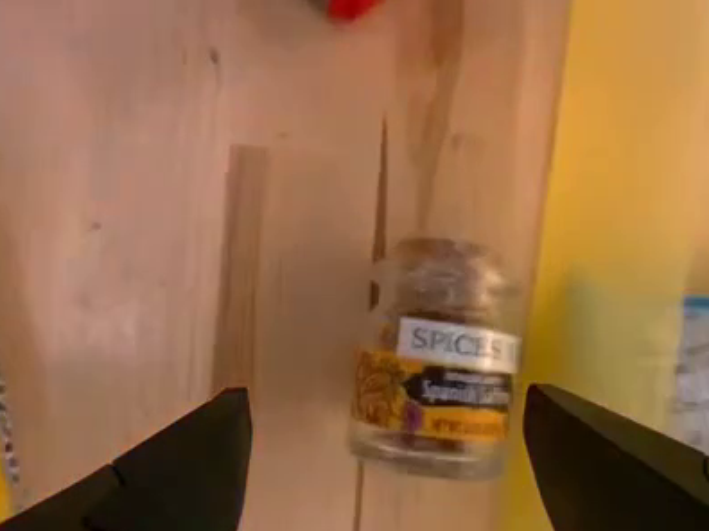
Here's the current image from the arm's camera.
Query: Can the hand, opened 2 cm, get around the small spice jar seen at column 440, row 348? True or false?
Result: False
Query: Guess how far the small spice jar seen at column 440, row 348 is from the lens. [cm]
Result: That's 13.6 cm.
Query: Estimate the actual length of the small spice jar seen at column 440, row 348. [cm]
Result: I'd guess 5.8 cm.
